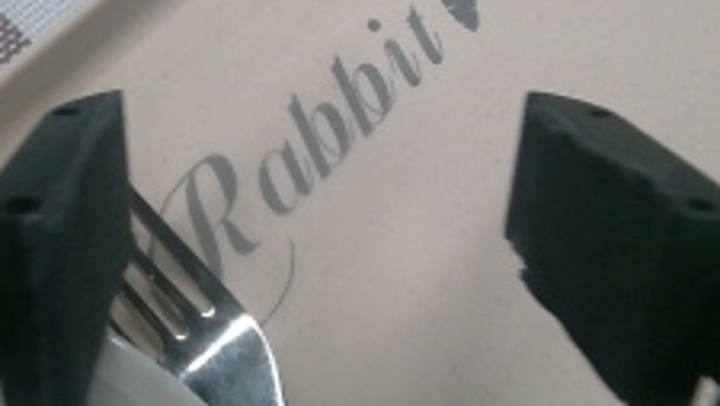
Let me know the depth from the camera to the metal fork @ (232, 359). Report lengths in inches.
5.2 in.
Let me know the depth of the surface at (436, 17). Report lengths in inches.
6.3 in.
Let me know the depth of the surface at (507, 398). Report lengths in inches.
5.5 in.
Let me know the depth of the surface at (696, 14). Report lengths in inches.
6.8 in.
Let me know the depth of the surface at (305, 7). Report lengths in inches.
6.1 in.
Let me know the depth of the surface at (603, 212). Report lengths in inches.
3.6 in.
